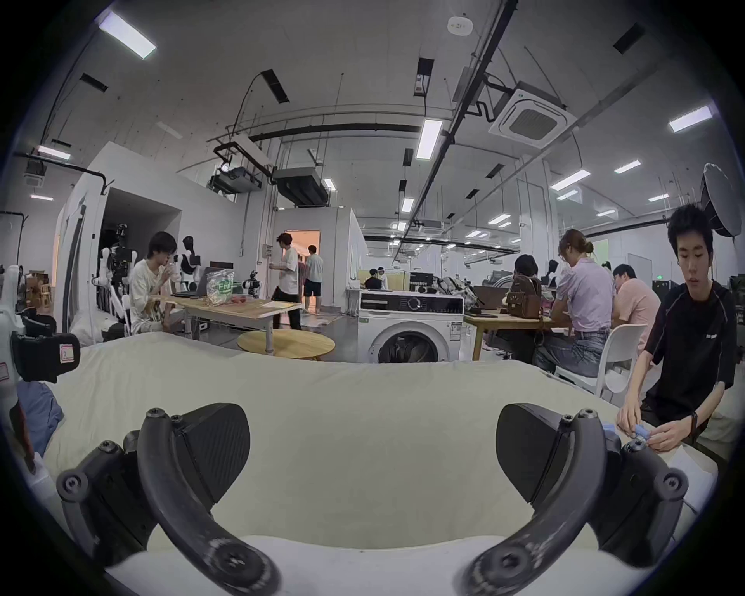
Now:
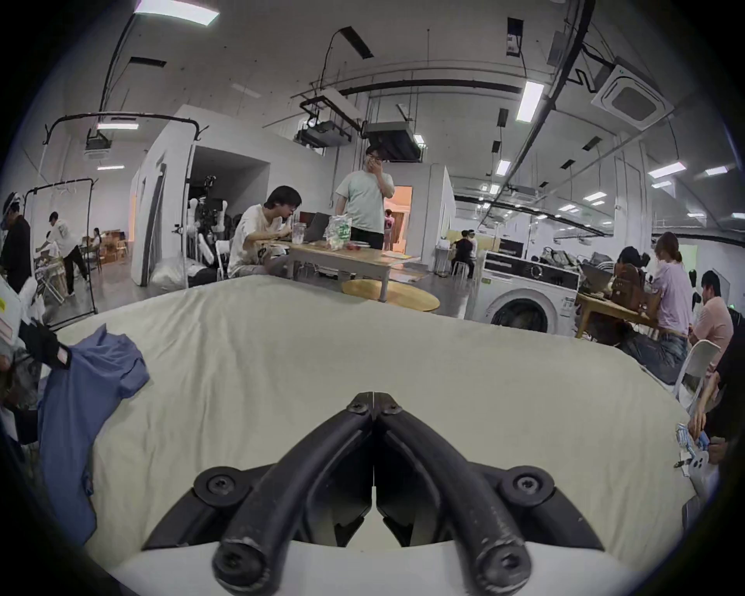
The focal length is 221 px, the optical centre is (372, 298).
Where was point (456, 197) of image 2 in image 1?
[367, 237]
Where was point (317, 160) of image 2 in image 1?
[228, 207]
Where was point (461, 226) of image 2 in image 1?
[372, 264]
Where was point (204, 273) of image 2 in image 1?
[115, 328]
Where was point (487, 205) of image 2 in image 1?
[397, 242]
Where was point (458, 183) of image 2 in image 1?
[368, 223]
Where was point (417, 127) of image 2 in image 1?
[325, 171]
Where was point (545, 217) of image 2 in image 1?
[454, 245]
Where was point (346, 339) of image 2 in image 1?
[202, 392]
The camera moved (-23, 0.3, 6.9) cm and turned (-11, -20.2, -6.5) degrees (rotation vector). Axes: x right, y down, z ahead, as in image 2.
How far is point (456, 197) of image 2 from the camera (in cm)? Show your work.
Same point in image 1: (367, 237)
Lens distortion: too large to triangulate
Depth by eye ≈ 677.1 cm
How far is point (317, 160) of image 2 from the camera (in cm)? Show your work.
Same point in image 1: (228, 207)
Lens distortion: too large to triangulate
Depth by eye ≈ 521.3 cm
